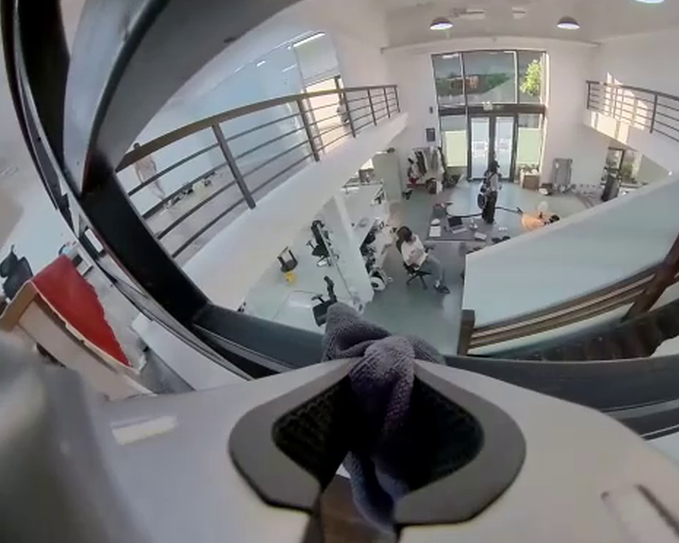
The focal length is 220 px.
Q1. How far is the surface at column 397, row 175 from where the picture was taken? Use a full sentence.
A1. The depth at the surface at column 397, row 175 is 22.5 feet.

Q2. Determine the distance from the handrail near column 231, row 162 to the surface at column 371, row 205. Use a full sentence.
A2. The distance of the handrail near column 231, row 162 from the surface at column 371, row 205 is about 10.5 feet.

Q3. How much is the distance from the surface at column 505, row 83 to the surface at column 279, row 269? Use a full sentence.
A3. The surface at column 505, row 83 and the surface at column 279, row 269 sit about 28.3 feet from each other.

Q4. Am I right that the handrail near column 231, row 162 is closer to the camera than the surface at column 529, row 130, or not? Yes or no?
A4. Yes

Q5. Which lies at the greater depth: the surface at column 371, row 205 or the surface at column 279, row 269? Use a full sentence.
A5. Between the surface at column 371, row 205 and the surface at column 279, row 269, the greater distance from the camera belongs to the surface at column 279, row 269.

Q6. Give the depth of the surface at column 456, row 69 relative to the camera. Use a full sentence.
A6. The surface at column 456, row 69 appears at a camera distance of 13.9 feet.

Q7. How far into the scene is the surface at column 505, row 83, counting from the camera? Use a full sentence.
A7. The depth of the surface at column 505, row 83 is 12.8 feet.

